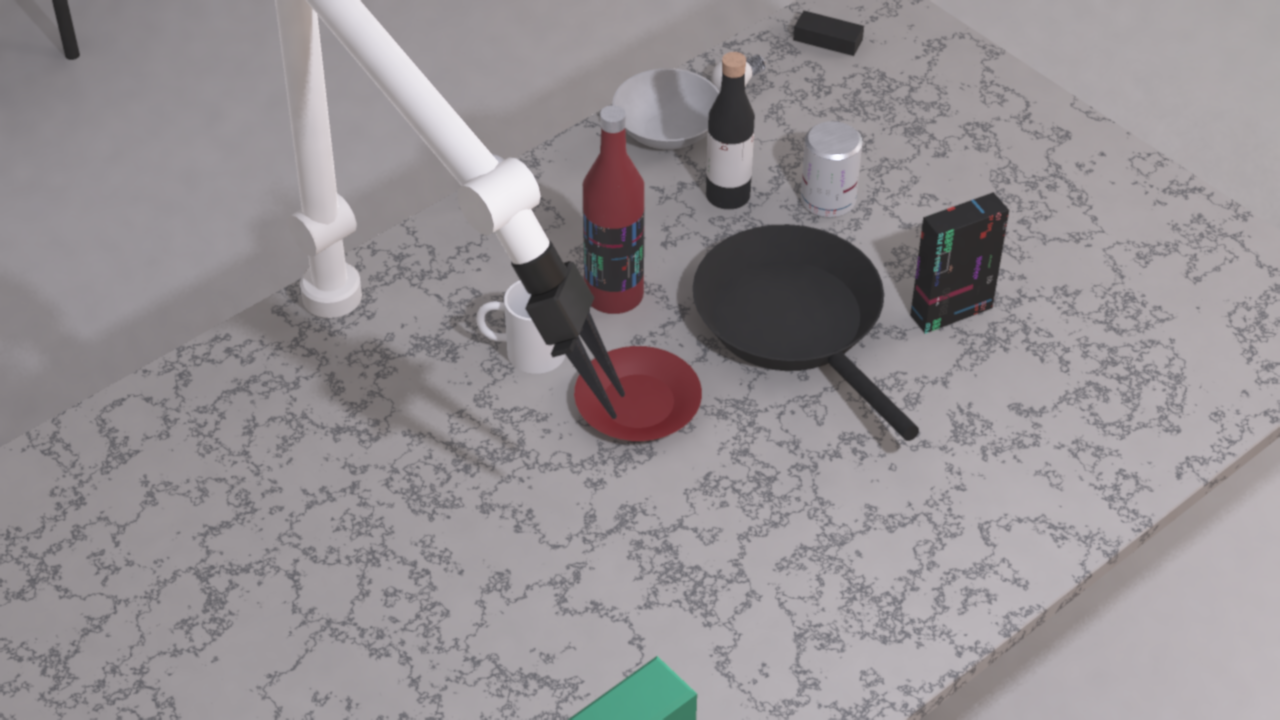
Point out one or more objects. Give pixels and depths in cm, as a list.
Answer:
- bowl (666,107): 308.1 cm
- pan (795,304): 282.6 cm

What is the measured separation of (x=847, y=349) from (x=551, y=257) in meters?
0.565

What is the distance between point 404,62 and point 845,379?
0.699m

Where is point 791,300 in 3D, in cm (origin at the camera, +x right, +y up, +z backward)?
(19.3, 7.6, -283.1)

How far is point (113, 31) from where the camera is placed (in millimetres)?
4270

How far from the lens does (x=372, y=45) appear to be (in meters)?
2.337

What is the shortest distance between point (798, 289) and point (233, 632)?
846 mm

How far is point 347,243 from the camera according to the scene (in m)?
3.878

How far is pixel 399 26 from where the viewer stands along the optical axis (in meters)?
4.284

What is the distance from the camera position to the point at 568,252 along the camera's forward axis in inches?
113.94

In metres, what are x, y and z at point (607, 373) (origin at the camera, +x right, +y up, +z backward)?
(-0.035, -0.015, -2.398)

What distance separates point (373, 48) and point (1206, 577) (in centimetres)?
168.9

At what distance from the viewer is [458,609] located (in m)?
2.505

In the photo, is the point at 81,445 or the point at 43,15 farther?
the point at 43,15

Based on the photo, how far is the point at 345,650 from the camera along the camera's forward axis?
97.09 inches

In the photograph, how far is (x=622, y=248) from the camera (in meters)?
2.736

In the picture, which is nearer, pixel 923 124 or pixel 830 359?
pixel 830 359

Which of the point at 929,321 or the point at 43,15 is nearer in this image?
the point at 929,321
